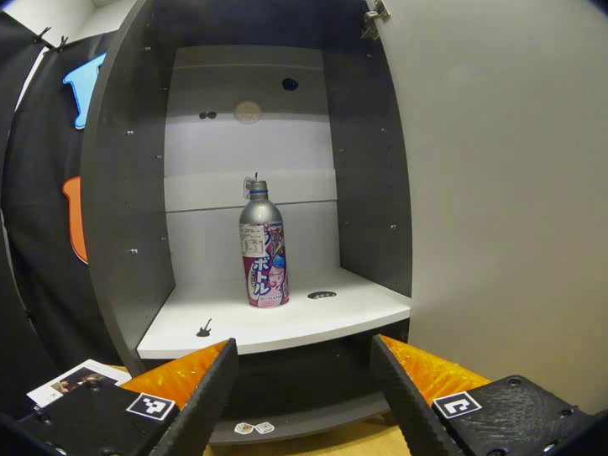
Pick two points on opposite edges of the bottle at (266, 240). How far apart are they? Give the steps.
Physical size ≈ 6.0 cm
Edge pixels: (239, 242), (284, 239)
Size in the image = √((284 - 239)² + (242 - 239)²) = 45 px
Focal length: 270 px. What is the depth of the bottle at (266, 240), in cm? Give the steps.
Depth = focal length · physical size / size in the image = 270 · 6.0 / 45 = 36.0 cm
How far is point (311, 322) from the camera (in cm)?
30.0
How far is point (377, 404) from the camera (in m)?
0.326
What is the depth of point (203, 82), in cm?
46.1
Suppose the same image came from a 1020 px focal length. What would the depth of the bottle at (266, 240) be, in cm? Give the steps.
Depth = focal length · physical size / size in the image = 1020 · 6.0 / 45 = 136.0 cm
